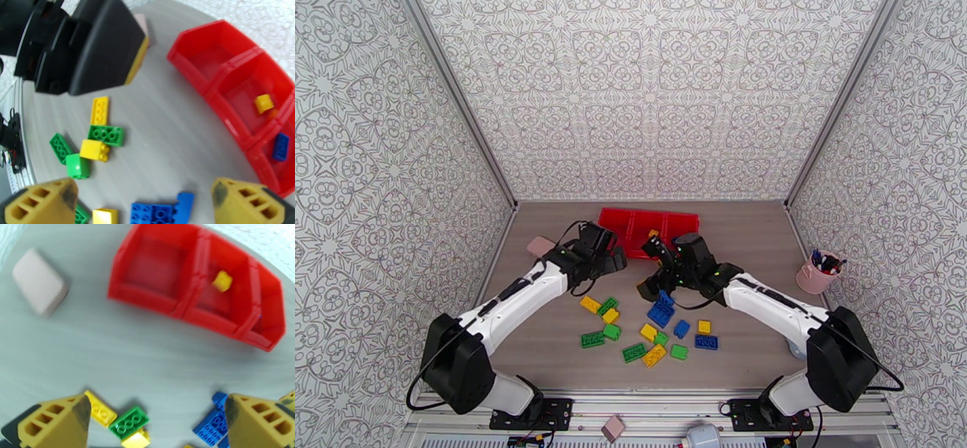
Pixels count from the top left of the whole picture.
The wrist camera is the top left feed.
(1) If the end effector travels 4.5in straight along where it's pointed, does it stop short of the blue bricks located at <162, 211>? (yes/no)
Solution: no
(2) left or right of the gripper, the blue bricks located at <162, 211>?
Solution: right
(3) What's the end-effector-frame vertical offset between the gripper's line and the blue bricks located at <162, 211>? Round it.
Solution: 6in down
